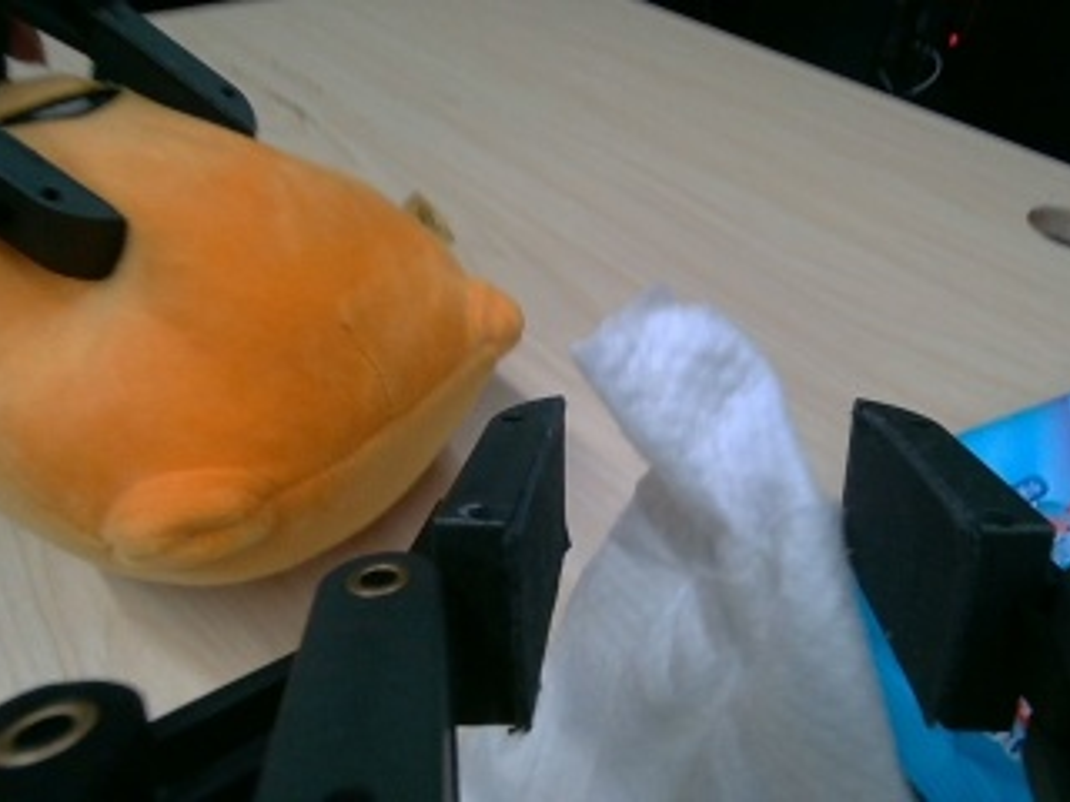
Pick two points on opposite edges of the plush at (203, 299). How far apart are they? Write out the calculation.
Real size ≈ 9.6 cm
Endpoints: (45, 531), (298, 162)
Size in the image = √((298 − 45)² + (531 − 162)²) = 447 px
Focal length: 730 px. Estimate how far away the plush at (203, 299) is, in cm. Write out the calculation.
Depth = focal length × real size / size in the image = 730 × 9.6 / 447 = 15.7 cm
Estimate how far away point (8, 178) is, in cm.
13.3
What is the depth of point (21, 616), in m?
0.187
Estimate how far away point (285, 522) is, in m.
0.157
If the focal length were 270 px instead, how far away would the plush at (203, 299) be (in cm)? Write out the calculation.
Depth = focal length × real size / size in the image = 270 × 9.6 / 447 = 5.8 cm
